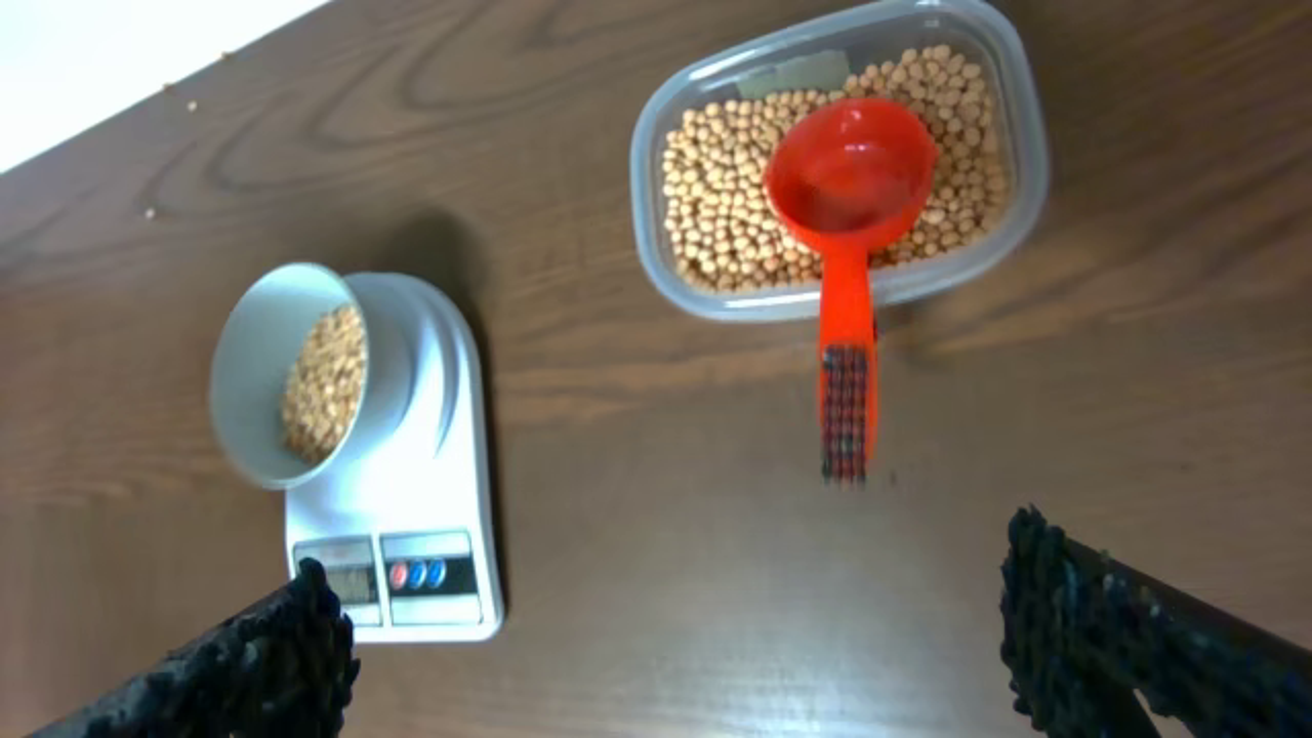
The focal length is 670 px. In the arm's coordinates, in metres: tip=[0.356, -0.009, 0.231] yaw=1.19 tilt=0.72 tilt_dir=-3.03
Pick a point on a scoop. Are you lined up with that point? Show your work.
Scoop: pixel (849, 173)
Going straight down, the gripper lands at: (844, 531)
Error right in the image ≈ 0.015 m
Error up in the image ≈ 0.153 m
Image right, in the arm's axes = (cos(yaw), sin(yaw)) = (cos(1.19), sin(1.19)) = (0.372, 0.928)
Image up, in the arm's axes = (-sin(yaw), cos(yaw)) = (-0.928, 0.372)
Move = error right × image right + error up × image up = 0.015 × (0.372, 0.928) + 0.153 × (-0.928, 0.372) = (-0.136, 0.071) m
Goal = tip + move = (0.356, -0.009) + (-0.136, 0.071) = (0.220, 0.062) m
Length of the move = √((-0.136)² + 0.071²) = 0.153 m
Lined up (within 0.02 m)? 0.153 ≥ 0.02, so no
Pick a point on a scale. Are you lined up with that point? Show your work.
Scale: pixel (390, 519)
Going straight down, the gripper lands at: (844, 531)
Error right in the image ≈ -0.257 m
Error up in the image ≈ -0.001 m
Image right, in the arm's axes = (cos(yaw), sin(yaw)) = (cos(1.19), sin(1.19)) = (0.372, 0.928)
Image up, in the arm's axes = (-sin(yaw), cos(yaw)) = (-0.928, 0.372)
Move = error right × image right + error up × image up = -0.257 × (0.372, 0.928) + (-0.001) × (-0.928, 0.372) = (-0.095, -0.239) m
Goal = tip + move = (0.356, -0.009) + (-0.095, -0.239) = (0.261, -0.248) m
Length of the move = √((-0.095)² + (-0.239)²) = 0.257 m
Lined up (within 0.02 m)? 0.257 ≥ 0.02, so no
